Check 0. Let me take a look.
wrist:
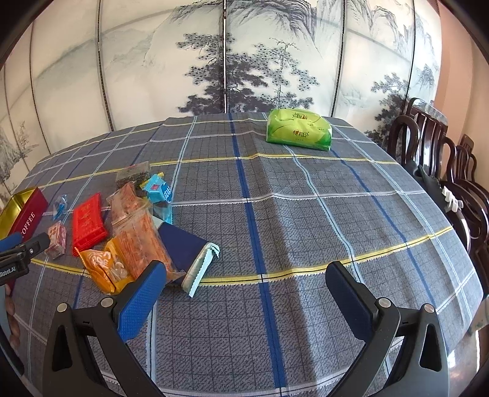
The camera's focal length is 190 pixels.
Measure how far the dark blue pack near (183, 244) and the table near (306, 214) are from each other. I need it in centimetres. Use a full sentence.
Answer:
The estimated distance from the table near (306, 214) to the dark blue pack near (183, 244) is 15.0 centimetres.
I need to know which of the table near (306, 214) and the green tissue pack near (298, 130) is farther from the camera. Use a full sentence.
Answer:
In this photo, of the table near (306, 214) and the green tissue pack near (298, 130), the more distant one is the green tissue pack.
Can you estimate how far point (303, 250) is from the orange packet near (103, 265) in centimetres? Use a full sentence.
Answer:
As the crow flies, the orange packet near (103, 265) to point (303, 250) is 19.9 centimetres.
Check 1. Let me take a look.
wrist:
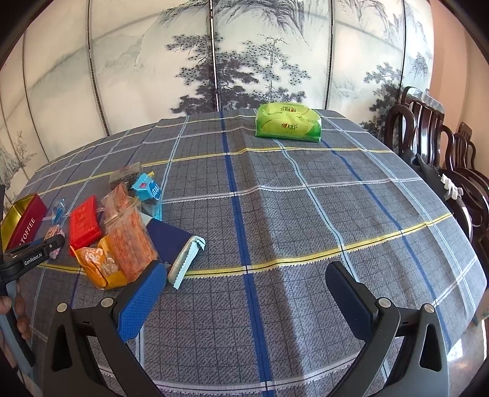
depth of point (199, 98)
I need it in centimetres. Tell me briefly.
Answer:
The camera sees point (199, 98) at a depth of 60.9 centimetres.
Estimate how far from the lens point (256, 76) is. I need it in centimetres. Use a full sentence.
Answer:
From the viewpoint of this photo, point (256, 76) is 58.9 centimetres away.
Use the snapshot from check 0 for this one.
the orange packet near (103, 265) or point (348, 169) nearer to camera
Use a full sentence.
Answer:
Between the orange packet near (103, 265) and point (348, 169), the one closer to the camera is the orange packet near (103, 265).
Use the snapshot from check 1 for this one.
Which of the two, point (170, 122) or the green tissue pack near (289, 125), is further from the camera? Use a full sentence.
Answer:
Depth comparison of point (170, 122) and the green tissue pack near (289, 125): the farther is point (170, 122).
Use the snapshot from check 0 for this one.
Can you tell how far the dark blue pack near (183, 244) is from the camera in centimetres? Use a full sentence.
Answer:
The range from the camera to the dark blue pack near (183, 244) is 17.5 centimetres.
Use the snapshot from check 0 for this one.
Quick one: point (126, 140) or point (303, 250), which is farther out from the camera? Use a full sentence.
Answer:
Given point (303, 250) and point (126, 140), the farther one from the lens is point (126, 140).
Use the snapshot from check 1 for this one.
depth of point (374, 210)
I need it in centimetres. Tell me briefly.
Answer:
Measured from the camera, point (374, 210) is 21.8 centimetres away.
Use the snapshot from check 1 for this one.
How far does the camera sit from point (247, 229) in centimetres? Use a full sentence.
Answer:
The estimated depth of point (247, 229) from the camera is 20.4 centimetres.
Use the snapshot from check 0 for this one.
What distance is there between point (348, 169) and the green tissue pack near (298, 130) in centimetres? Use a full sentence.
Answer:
The actual distance between point (348, 169) and the green tissue pack near (298, 130) is close to 12.3 centimetres.
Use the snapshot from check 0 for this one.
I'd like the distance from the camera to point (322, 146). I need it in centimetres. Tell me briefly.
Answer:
Measured from the camera, point (322, 146) is 35.2 centimetres away.
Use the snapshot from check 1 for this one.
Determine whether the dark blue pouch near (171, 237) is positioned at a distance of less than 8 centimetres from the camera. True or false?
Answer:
False.
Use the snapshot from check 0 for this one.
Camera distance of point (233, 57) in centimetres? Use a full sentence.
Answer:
Seen from the camera, point (233, 57) lies at a depth of 50.4 centimetres.
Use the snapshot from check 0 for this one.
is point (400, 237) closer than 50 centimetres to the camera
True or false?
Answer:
True.
